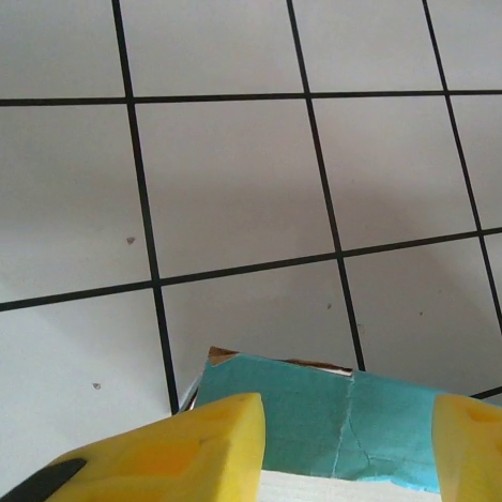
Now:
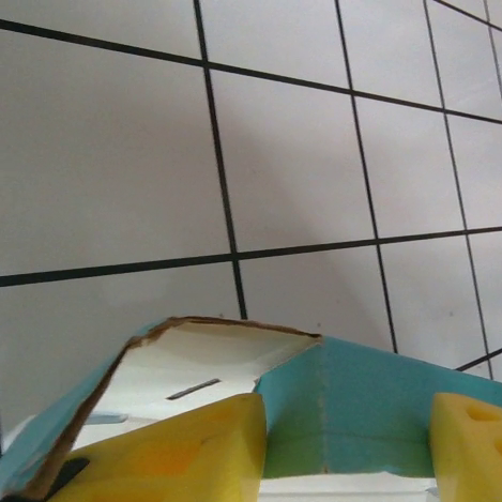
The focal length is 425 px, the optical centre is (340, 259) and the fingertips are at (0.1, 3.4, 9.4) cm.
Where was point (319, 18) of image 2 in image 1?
[410, 30]
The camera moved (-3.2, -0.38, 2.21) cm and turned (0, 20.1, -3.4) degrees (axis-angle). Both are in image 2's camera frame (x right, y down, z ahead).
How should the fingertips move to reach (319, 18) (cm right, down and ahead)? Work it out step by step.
In image 1: (410, 30)
Lens distortion: small
Corrected for the turn = (410, 30) rotated by (0, -20.1, 3.4) degrees = (273, 30)
Disparity in x = 273 − 319 = -46 px
Pixels from centre = 273 − 340 = -67 px
Depth = (focal length × move right − pixels from centre × move ahead) ÷ disparity = (425 × (-3.2) − (-67) × 2.21) ÷ (-46) = (-1360 − (-148.07)) ÷ (-46) = -1211.93 ÷ (-46) = 26.3 cm
Right of the camera = (x − centre x) × depth ÷ focal length = (319 − 340) × 26.3 ÷ 425 = -1.3 cm
Down from the camera = (y − centre y) × depth ÷ focal length = (18 − 259) × 26.3 ÷ 425 = -14.9 cm
From the fingertips = (right, down, depth) − fingertips = (-1.3, -14.9, 26.3) − (0.1, 3.4, 9.4) = (-1.4, -18.3, 16.9) cm
Would closing now pinch that exact spot? no
